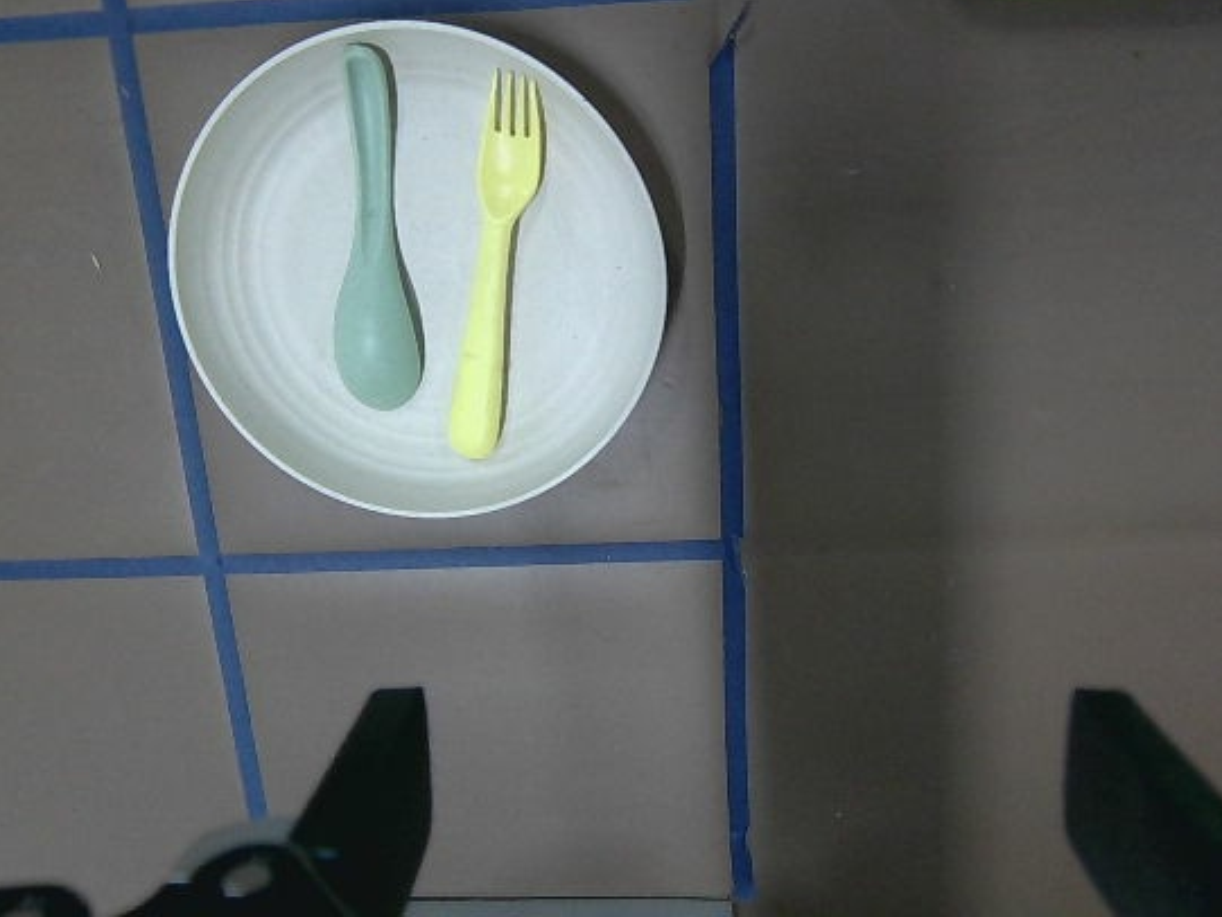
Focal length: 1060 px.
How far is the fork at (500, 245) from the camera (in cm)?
43.9
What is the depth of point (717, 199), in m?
0.43
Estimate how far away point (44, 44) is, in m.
0.42
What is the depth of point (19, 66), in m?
0.42
